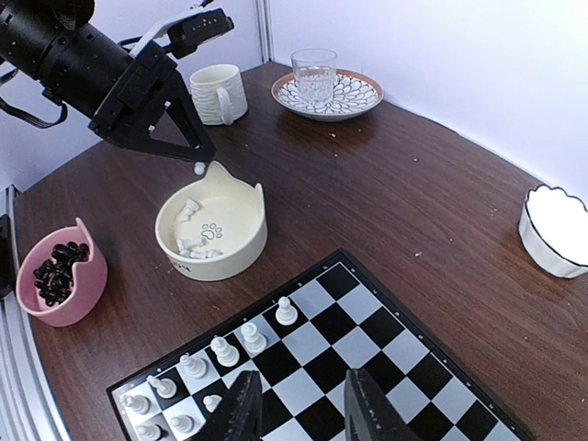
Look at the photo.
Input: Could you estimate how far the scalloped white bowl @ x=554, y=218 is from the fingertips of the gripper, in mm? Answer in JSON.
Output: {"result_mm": 442}
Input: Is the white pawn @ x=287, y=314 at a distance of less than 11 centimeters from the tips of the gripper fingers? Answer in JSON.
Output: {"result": false}
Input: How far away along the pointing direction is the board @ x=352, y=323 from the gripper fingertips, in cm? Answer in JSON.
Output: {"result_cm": 14.6}
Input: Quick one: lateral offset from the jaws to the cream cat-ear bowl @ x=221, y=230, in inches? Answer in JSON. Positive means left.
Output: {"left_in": 3.6}
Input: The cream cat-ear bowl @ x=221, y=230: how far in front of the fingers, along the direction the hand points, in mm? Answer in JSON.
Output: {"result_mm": 259}
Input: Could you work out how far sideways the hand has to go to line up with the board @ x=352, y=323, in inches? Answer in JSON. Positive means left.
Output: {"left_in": -1.8}
